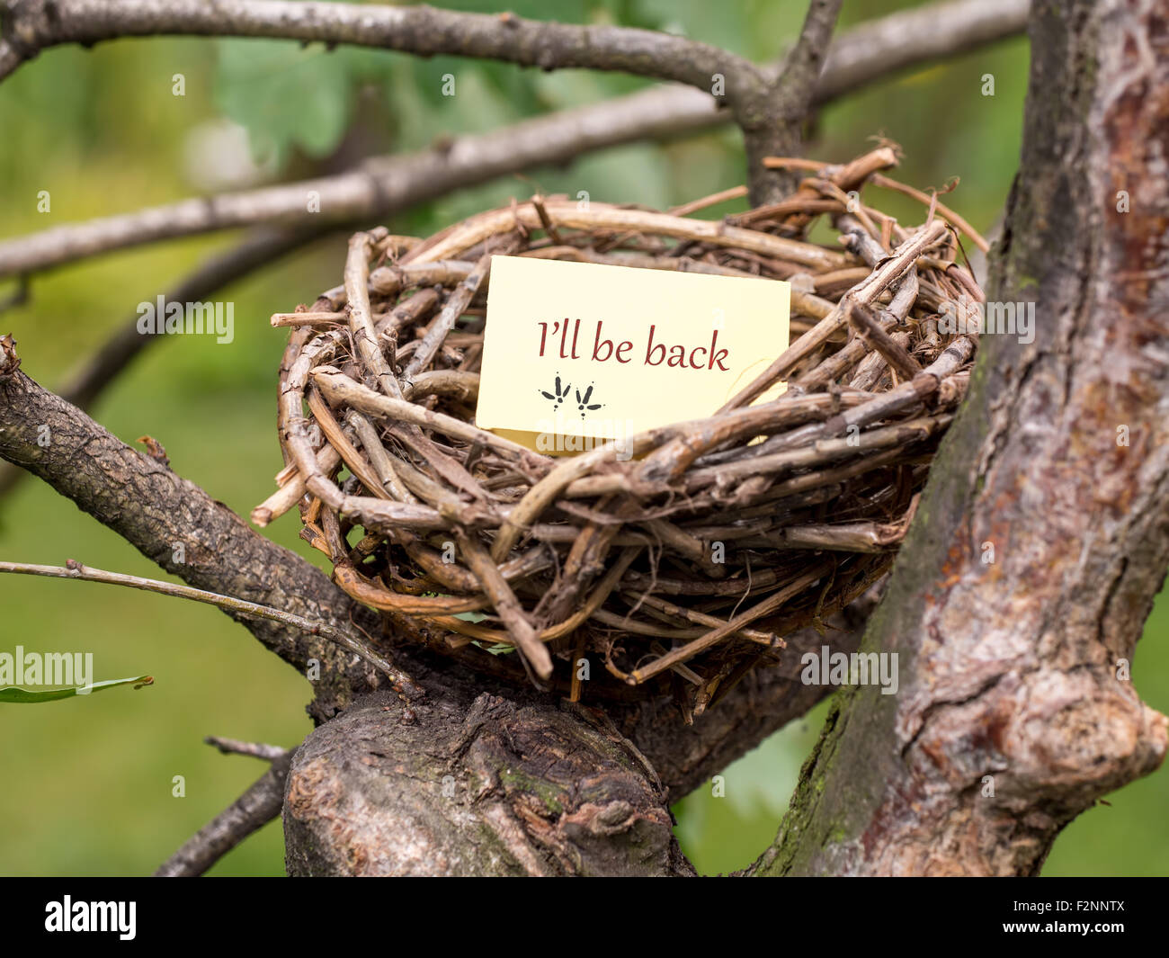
Now determine: the yellow note card @ (x=619, y=347) or point (x=406, y=23), which is farther from the camera?
A: the yellow note card @ (x=619, y=347)
B: point (x=406, y=23)
Answer: B: point (x=406, y=23)
please estimate depth for the nest made of twigs @ (x=685, y=487)
A: 345 millimetres
B: 158 millimetres
Answer: A: 345 millimetres
Find the depth of the knot on branch @ (x=474, y=795).
A: 358 millimetres
B: 762 millimetres
Answer: A: 358 millimetres
Give an estimate of the distance between the nest made of twigs @ (x=685, y=487) and the knot on branch @ (x=474, y=795).
A: 239 millimetres
B: 87 millimetres
C: 145 millimetres
Answer: B: 87 millimetres
Please tell me the depth of point (x=962, y=753) as seen from the camera.
A: 322 millimetres
B: 551 millimetres
Answer: A: 322 millimetres
Tell me if point (x=657, y=593) is beyond 190 millimetres from the camera.
A: Yes
B: No
Answer: A: Yes
Give me the range from the camera to point (x=298, y=411).
A: 124 millimetres
B: 394 millimetres
C: 221 millimetres
D: 70 millimetres
Answer: B: 394 millimetres
